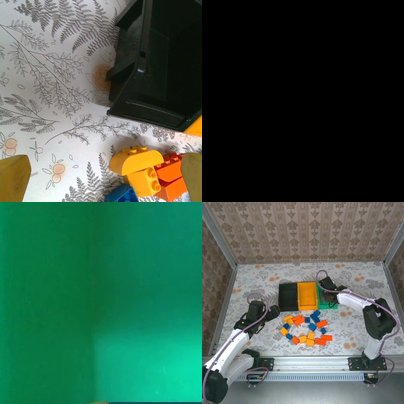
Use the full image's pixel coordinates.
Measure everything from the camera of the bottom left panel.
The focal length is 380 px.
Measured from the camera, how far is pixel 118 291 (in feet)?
0.527

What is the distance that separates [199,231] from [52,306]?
6.9 centimetres

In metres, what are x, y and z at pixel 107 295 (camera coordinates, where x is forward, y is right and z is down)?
(0.162, 0.003, -0.003)

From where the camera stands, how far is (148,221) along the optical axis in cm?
15.8

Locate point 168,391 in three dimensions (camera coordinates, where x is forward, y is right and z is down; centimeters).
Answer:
(15.4, 2.8, 3.6)

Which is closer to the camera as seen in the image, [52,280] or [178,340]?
[52,280]

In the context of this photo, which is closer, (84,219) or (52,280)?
(52,280)

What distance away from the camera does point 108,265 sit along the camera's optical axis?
162 millimetres

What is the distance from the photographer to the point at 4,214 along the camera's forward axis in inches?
3.97

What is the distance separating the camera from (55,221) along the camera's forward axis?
0.131 meters

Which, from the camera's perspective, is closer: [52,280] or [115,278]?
[52,280]

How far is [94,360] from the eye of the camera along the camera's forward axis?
0.532 feet

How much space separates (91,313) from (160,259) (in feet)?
0.120

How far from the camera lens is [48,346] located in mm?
122

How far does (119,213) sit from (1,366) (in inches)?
3.52

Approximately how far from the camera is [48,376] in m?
0.120

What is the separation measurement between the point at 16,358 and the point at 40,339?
0.56 inches
